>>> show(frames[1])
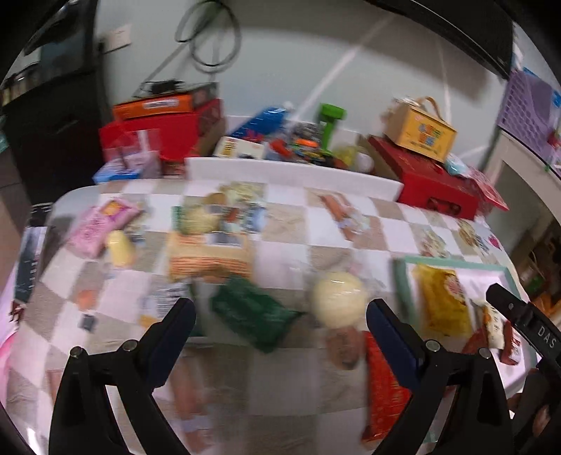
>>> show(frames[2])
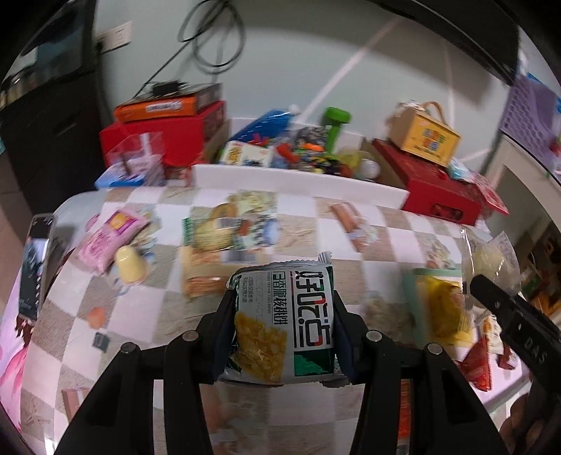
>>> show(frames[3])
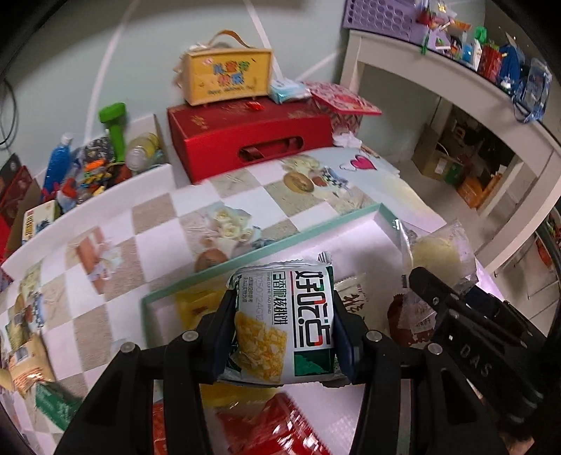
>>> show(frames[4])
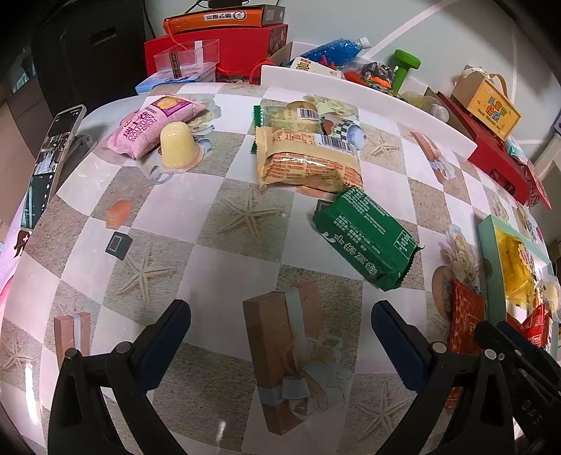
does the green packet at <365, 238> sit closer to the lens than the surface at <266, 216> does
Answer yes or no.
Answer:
Yes.
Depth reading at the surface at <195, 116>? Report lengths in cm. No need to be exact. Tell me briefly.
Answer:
Approximately 21 cm.
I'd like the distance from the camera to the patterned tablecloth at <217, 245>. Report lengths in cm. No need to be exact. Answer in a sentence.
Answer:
Its depth is about 14 cm.
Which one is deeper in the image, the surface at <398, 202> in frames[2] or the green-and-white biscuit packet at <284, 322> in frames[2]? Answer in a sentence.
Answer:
The surface at <398, 202> in frames[2] lies farther out.
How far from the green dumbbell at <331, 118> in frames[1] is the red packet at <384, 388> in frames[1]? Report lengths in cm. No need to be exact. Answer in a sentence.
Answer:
That's roughly 60 cm.
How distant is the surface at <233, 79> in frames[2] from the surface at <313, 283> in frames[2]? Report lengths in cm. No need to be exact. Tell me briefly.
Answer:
Approximately 60 cm.
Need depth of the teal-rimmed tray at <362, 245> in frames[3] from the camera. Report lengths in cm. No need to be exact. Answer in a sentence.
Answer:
I'd estimate 24 cm.
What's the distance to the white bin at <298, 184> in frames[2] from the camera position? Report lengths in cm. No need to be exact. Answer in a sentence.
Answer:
It's about 35 cm away.
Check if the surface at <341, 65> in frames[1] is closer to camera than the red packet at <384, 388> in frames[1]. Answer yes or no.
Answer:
No.
